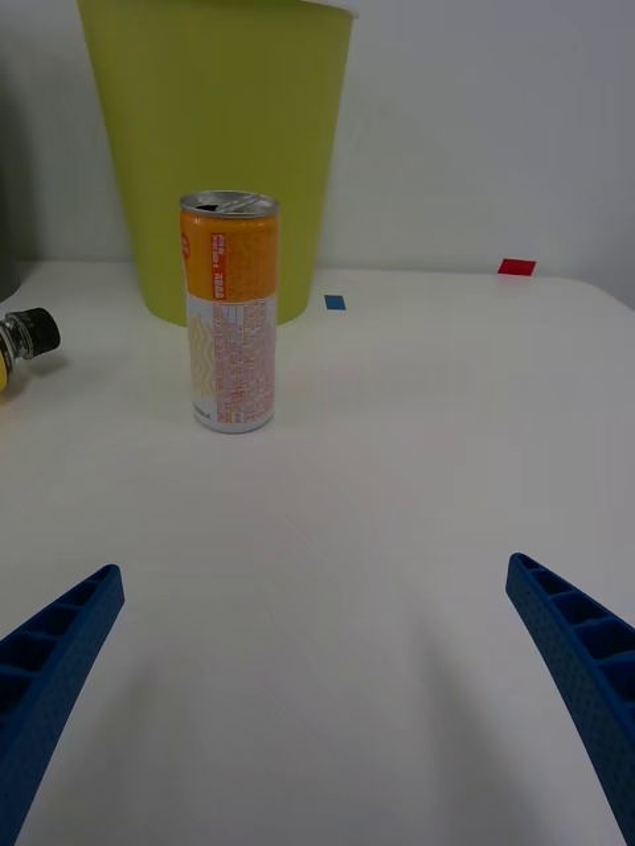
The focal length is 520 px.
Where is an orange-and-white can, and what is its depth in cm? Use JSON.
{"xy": [230, 313], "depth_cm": 27.7}
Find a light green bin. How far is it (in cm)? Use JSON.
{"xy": [217, 146], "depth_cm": 35.5}
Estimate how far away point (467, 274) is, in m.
0.62
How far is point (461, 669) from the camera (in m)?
0.21
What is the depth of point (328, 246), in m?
0.59
